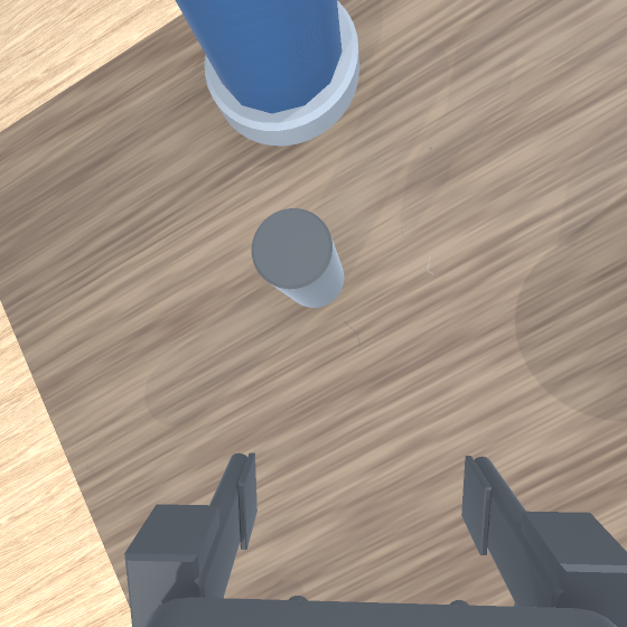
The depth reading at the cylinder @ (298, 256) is 6.6 inches.
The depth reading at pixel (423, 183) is 9.3 inches.
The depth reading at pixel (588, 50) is 9.0 inches.
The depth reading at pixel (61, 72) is 39.8 inches.
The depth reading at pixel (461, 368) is 8.8 inches.
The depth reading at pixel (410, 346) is 9.0 inches.
